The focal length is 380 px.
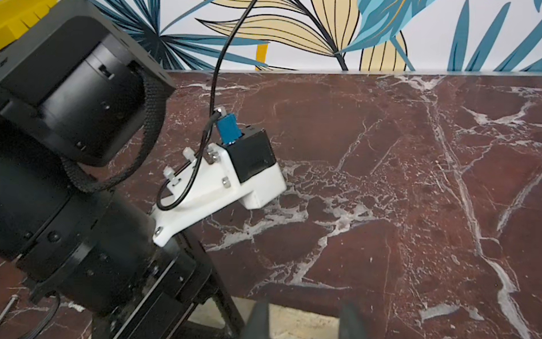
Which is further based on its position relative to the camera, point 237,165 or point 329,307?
point 329,307

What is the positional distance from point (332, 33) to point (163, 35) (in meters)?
0.324

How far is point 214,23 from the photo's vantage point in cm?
66.7

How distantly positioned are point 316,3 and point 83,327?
0.486m

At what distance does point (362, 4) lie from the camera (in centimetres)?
55.9

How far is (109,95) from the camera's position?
7.68 inches

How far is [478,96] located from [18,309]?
580mm

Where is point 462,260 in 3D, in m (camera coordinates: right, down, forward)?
(0.176, 0.076, 0.355)

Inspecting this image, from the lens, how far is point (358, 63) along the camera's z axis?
0.626 metres

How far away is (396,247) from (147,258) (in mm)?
239

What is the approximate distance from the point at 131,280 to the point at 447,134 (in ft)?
1.268

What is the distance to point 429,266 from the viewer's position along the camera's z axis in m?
0.360

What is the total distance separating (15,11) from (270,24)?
40.0 cm

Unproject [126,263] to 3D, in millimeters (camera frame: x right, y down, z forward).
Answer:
(-79, 47, 234)

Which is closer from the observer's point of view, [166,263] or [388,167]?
[166,263]

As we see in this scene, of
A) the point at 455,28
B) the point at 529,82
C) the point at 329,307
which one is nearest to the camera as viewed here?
the point at 329,307

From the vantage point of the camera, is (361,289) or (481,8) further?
(481,8)

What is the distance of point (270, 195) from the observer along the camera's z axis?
268 mm

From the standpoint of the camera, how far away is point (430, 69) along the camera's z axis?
1.935 ft

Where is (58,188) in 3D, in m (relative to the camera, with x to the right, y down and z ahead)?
(-0.112, 0.007, 0.219)

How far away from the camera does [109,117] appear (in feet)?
0.655

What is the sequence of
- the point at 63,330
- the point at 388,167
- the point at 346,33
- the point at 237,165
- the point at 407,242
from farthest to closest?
the point at 346,33, the point at 388,167, the point at 63,330, the point at 407,242, the point at 237,165

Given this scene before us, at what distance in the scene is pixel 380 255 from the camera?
378 millimetres
